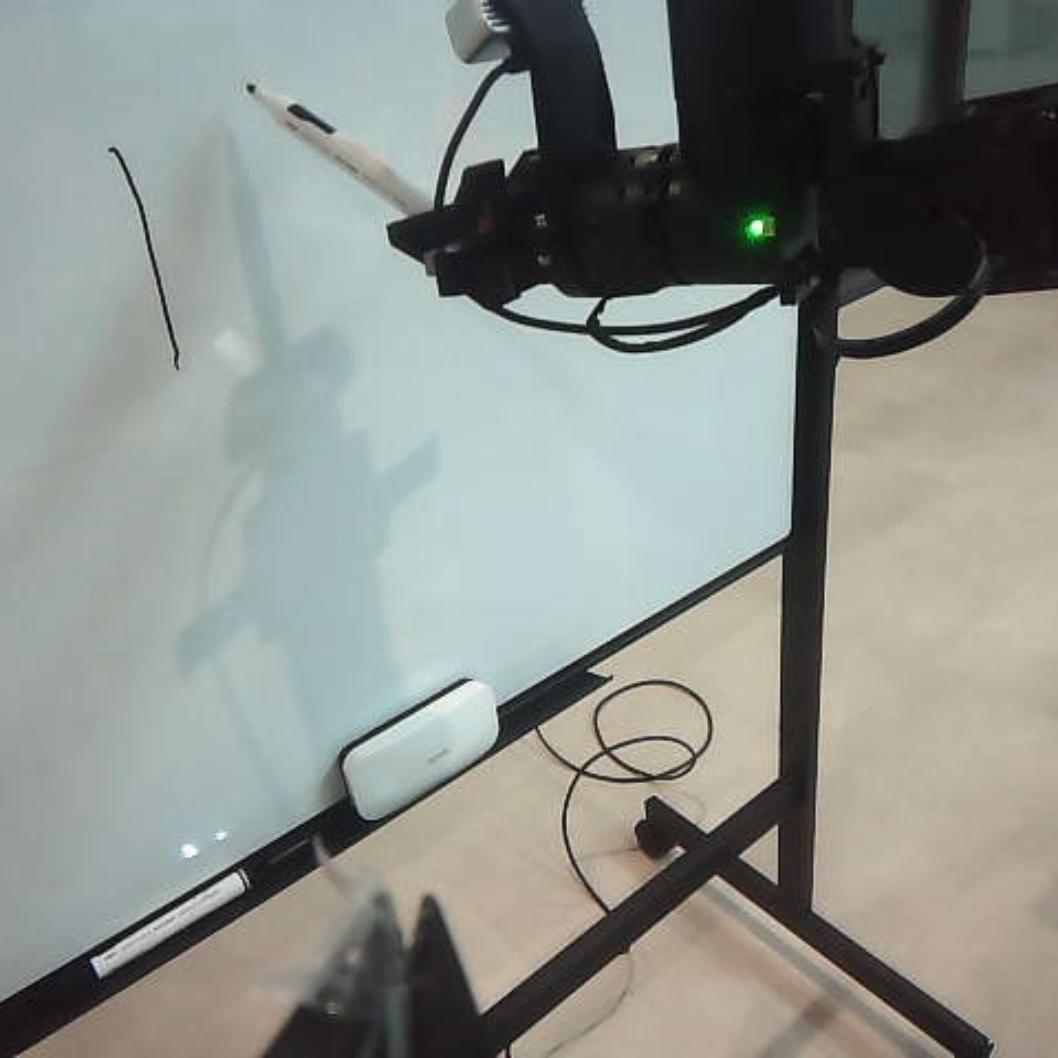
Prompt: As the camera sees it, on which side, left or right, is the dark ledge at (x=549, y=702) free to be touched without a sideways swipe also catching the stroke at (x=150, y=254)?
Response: right

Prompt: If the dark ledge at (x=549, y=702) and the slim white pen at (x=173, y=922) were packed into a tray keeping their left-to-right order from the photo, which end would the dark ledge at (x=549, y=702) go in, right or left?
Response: right

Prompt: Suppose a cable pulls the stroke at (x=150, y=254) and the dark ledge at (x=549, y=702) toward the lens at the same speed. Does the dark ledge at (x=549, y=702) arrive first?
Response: no

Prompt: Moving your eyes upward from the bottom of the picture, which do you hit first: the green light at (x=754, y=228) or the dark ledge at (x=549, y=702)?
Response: the dark ledge

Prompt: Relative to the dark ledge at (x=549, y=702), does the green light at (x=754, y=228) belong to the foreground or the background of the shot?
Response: the foreground

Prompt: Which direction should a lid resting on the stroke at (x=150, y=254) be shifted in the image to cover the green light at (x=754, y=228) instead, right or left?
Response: right

